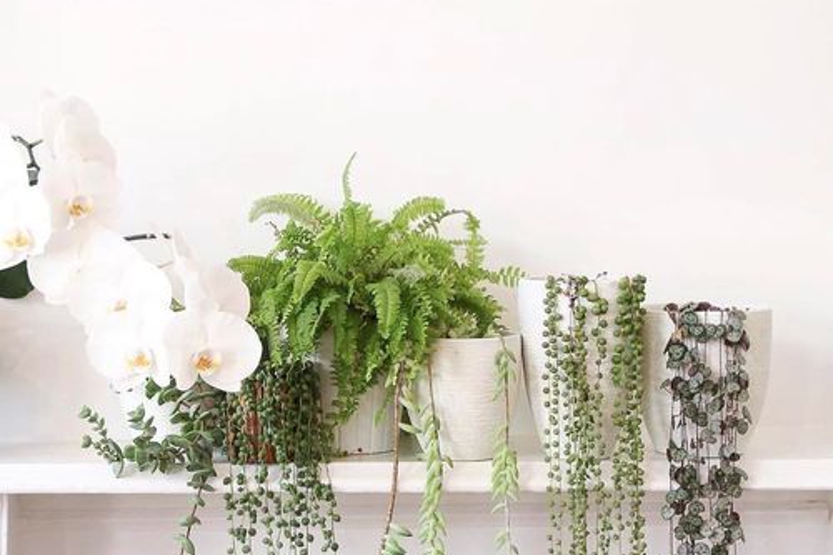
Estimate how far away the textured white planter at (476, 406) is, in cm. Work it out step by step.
Edges: (470, 338), (470, 462)
Actual span: about 14.3 cm
Span in the image = 462 - 338 = 124 px
Focal length: about 1150 px
Distance from the camera = focal length * actual span / span in the image = 1150 * 14.3 / 124 = 132.6 cm
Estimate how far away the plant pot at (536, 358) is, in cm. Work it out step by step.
Edges: (545, 280), (541, 442)
Actual span: about 18.8 cm
Span in the image = sqrt((545 - 541)^2 + (442 - 280)^2) = 162 px
Distance from the camera = focal length * actual span / span in the image = 1150 * 18.8 / 162 = 133.5 cm
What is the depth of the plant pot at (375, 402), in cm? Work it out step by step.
Edges: (328, 333), (344, 456)
Actual span: about 14.6 cm
Span in the image = sqrt((344 - 328)^2 + (456 - 333)^2) = 124 px
Distance from the camera = focal length * actual span / span in the image = 1150 * 14.6 / 124 = 135.4 cm
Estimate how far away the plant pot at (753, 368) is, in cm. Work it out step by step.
Edges: (662, 305), (662, 455)
Actual span: about 17.4 cm
Span in the image = 455 - 305 = 150 px
Distance from the camera = focal length * actual span / span in the image = 1150 * 17.4 / 150 = 133.4 cm
